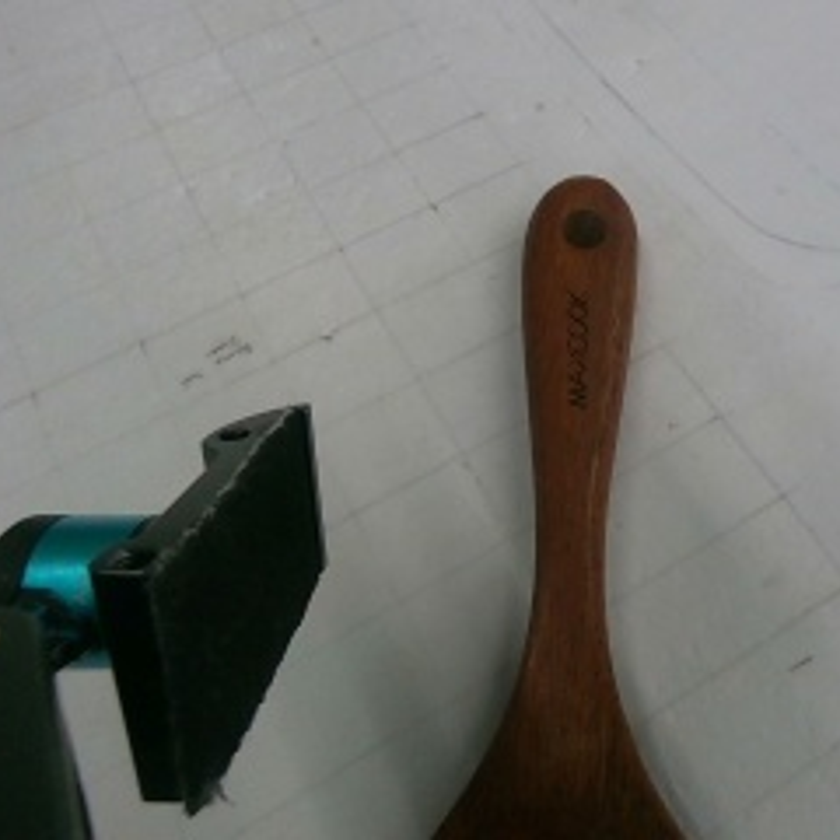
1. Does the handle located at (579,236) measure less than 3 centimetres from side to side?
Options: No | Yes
Yes
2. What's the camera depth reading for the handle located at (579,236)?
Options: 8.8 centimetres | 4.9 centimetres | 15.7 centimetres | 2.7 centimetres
15.7 centimetres
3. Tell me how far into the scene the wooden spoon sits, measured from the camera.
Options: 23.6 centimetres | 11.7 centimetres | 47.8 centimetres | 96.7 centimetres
11.7 centimetres
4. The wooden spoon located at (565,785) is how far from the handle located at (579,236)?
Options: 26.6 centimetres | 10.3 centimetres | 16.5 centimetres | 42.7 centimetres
10.3 centimetres
